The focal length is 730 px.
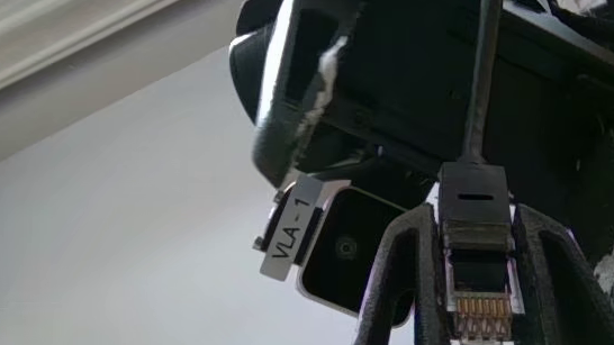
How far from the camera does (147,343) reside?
87.82 inches

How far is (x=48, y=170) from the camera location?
291.1 cm

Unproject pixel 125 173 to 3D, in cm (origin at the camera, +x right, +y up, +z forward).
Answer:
(-63.2, -1.4, 270.8)

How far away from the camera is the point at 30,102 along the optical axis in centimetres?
292.5

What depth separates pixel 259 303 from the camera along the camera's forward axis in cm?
213.8

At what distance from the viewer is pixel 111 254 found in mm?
2508

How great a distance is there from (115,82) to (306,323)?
1365 millimetres

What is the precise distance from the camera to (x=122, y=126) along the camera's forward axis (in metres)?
2.870

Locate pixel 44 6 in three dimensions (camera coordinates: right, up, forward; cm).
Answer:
(-85.4, 53.9, 262.3)

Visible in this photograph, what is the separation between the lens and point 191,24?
281.7 cm

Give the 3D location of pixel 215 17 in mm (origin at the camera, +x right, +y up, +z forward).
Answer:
(-320, 557, 2806)

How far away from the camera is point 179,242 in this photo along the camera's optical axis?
2.412m

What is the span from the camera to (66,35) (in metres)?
2.721
